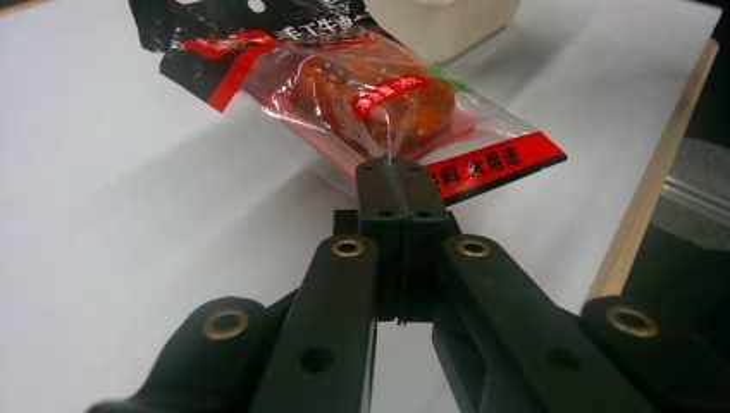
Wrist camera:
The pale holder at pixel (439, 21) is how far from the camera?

It's 9.8in away.

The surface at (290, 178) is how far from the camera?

It's 8.5in away.

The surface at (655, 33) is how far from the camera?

It's 12.8in away.

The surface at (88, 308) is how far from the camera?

It's 6.5in away.

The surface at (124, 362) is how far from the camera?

It's 5.9in away.

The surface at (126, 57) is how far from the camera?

It's 11.9in away.

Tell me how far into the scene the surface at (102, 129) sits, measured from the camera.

Approximately 9.6in.

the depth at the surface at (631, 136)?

9.5in from the camera.

